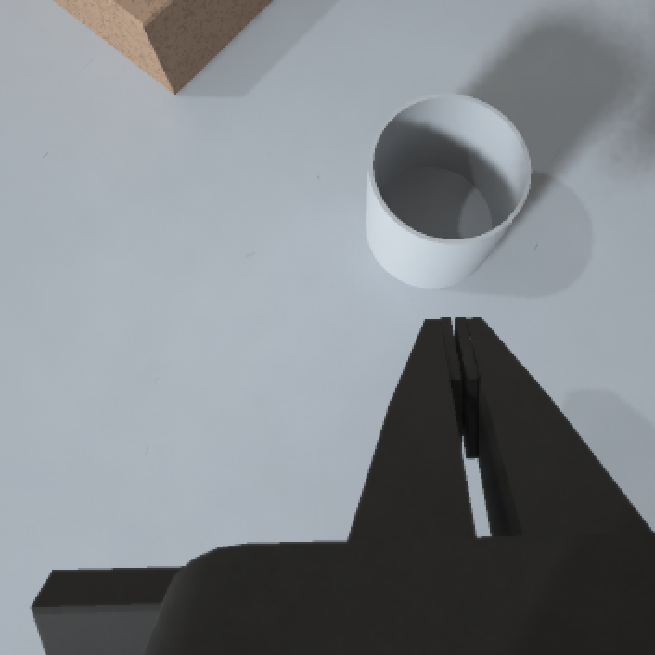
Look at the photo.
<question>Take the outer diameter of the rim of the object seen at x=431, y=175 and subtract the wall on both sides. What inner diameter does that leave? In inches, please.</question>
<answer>1.6</answer>
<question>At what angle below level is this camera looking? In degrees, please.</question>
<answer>79</answer>
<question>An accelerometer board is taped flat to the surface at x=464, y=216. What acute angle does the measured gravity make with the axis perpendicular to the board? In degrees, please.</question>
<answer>0</answer>
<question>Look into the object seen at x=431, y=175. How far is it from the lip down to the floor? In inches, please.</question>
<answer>1.7</answer>
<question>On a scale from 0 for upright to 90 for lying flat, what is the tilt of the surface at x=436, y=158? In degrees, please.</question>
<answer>2</answer>
